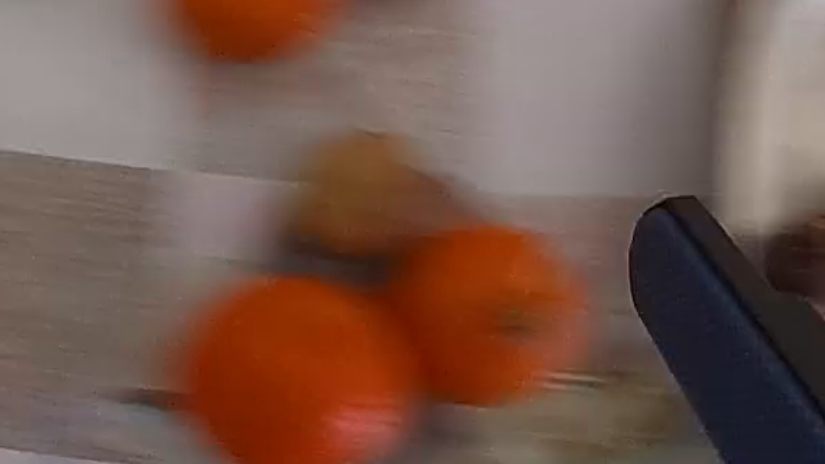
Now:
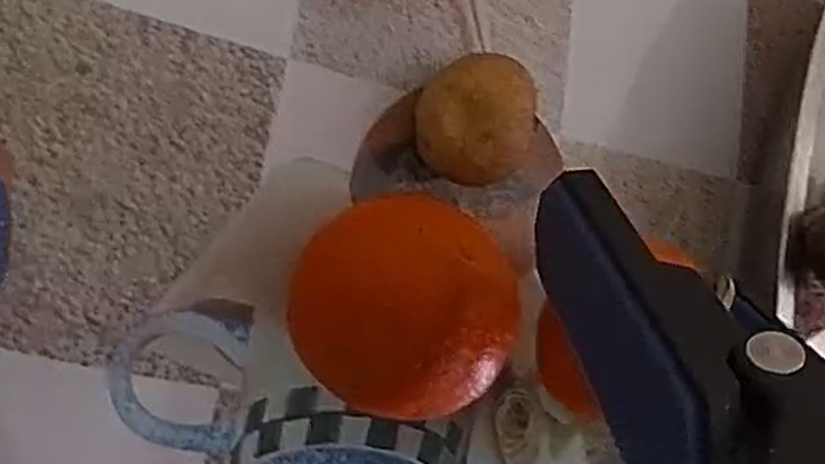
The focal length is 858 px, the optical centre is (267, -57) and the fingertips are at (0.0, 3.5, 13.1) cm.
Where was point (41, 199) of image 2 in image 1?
out of view
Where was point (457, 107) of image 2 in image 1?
[340, 187]
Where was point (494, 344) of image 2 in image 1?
[384, 405]
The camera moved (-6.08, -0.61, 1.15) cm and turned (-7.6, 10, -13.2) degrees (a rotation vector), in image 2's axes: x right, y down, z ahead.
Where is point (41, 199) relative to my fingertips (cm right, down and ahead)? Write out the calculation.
Same point in image 1: out of view, so can't triangulate
Depth ≈ 13.4 cm
Right of the camera ≈ -3.7 cm
Down from the camera ≈ 4.2 cm
Offset = (right, down, depth) - fingertips = (-3.7, 4.2, 13.4) - (0.0, 3.5, 13.1) = (-3.7, 0.7, 0.3) cm
Is that point where the fingertips would close? maybe
